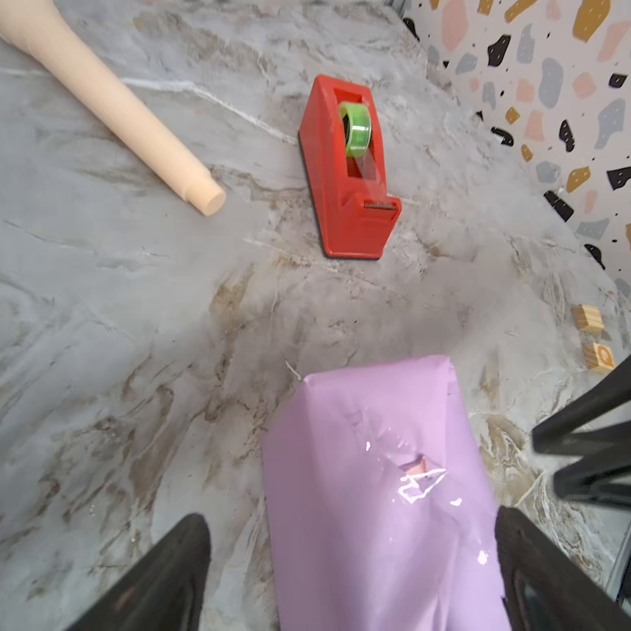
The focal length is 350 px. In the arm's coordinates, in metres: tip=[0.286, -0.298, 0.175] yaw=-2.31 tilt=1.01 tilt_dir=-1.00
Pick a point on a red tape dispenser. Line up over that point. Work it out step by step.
Red tape dispenser: at (358, 211)
Going straight down, the gripper lands at: (254, 538)
Error right in the picture ≈ 0.047 m
Error up in the picture ≈ 0.222 m
Picture right, in the arm's axes = (cos(yaw), sin(yaw)) = (cos(-2.31), sin(-2.31)) = (-0.674, -0.739)
Picture up, in the arm's axes = (-sin(yaw), cos(yaw)) = (0.739, -0.674)
Move = error right · picture right + error up · picture up = 0.047 · (-0.674, -0.739) + 0.222 · (0.739, -0.674) = (0.132, -0.184) m
New position = tip + move = (0.286, -0.298) + (0.132, -0.184) = (0.418, -0.482) m
Distance to move = √(0.132² + (-0.184)²) = 0.226 m
Lined up to begin with (within 0.02 m)? 0.226 ≥ 0.02, so no
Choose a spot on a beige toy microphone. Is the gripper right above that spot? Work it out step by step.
Beige toy microphone: at (29, 24)
Going straight down, the gripper lands at: (254, 538)
Error right in the picture ≈ -0.212 m
Error up in the picture ≈ 0.320 m
Picture right, in the arm's axes = (cos(yaw), sin(yaw)) = (cos(-2.31), sin(-2.31)) = (-0.674, -0.739)
Picture up, in the arm's axes = (-sin(yaw), cos(yaw)) = (0.739, -0.674)
Move = error right · picture right + error up · picture up = -0.212 · (-0.674, -0.739) + 0.320 · (0.739, -0.674) = (0.379, -0.059) m
New position = tip + move = (0.286, -0.298) + (0.379, -0.059) = (0.665, -0.357) m
Distance to move = √(0.379² + (-0.059)²) = 0.384 m
Lined up (within 0.02 m)? 0.384 ≥ 0.02, so no
